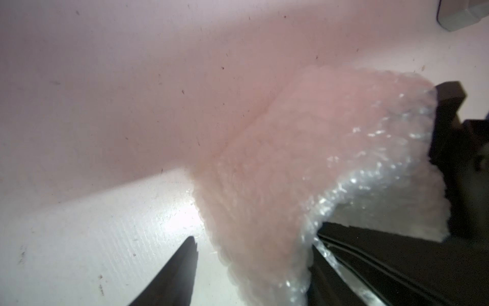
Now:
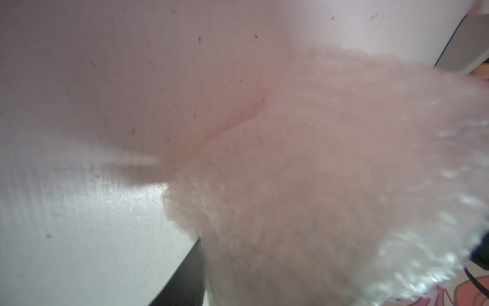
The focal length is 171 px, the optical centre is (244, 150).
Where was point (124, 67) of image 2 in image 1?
[143, 131]
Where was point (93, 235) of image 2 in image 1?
[160, 249]
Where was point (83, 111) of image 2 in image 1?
[130, 168]
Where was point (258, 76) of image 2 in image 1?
[236, 94]
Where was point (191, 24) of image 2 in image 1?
[174, 85]
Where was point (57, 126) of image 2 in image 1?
[119, 182]
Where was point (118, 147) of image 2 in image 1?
[156, 183]
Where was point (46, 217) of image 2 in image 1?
[129, 242]
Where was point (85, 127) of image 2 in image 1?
[134, 177]
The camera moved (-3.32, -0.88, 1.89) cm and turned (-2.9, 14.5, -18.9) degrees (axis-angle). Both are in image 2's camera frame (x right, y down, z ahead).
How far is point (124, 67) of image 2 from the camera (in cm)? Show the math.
In image 1: (143, 131)
Lens distortion: small, but non-square pixels can throw off triangulation
Estimated depth ≈ 7.8 cm
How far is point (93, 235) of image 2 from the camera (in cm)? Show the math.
In image 1: (160, 249)
Lens distortion: small, but non-square pixels can throw off triangulation
Estimated depth ≈ 9.9 cm
